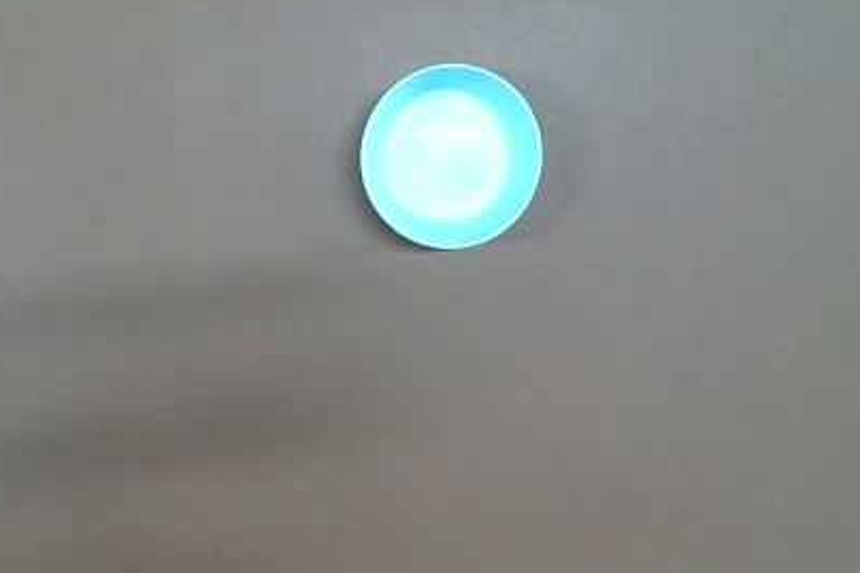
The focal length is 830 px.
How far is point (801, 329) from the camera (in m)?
0.60
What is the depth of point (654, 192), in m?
0.58
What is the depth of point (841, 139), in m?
0.57
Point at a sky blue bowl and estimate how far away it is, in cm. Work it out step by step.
Position in the image: (452, 154)
Opposite edges: (451, 64), (451, 248)
Size in pixels = 248 - 64 = 184 px
Physical size ≈ 12.3 cm
Distance from the camera = focal length * physical size / size in pixels = 830 * 12.3 / 184 = 55.5 cm
